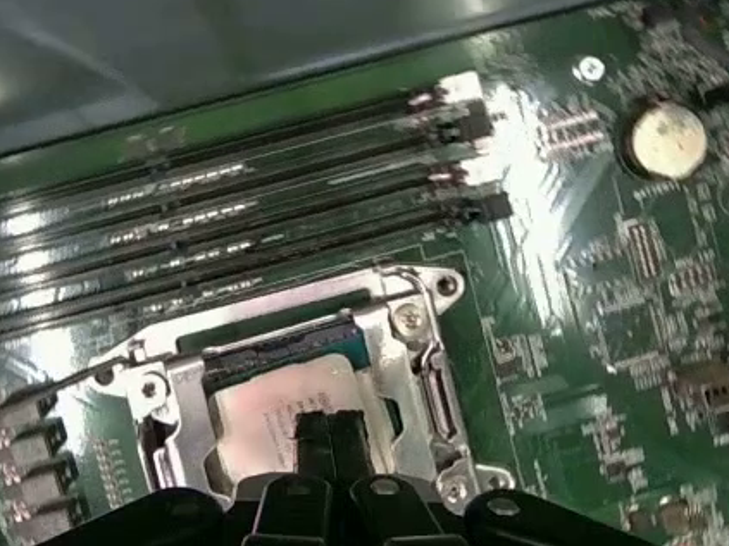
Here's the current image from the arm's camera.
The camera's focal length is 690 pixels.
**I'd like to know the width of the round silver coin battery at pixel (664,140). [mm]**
21 mm.

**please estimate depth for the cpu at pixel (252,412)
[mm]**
174 mm.

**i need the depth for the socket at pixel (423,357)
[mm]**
179 mm.

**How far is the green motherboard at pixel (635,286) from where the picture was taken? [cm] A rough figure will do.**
19 cm.

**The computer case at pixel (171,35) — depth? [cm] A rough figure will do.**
11 cm.

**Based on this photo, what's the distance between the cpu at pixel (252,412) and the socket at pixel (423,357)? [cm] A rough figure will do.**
5 cm.

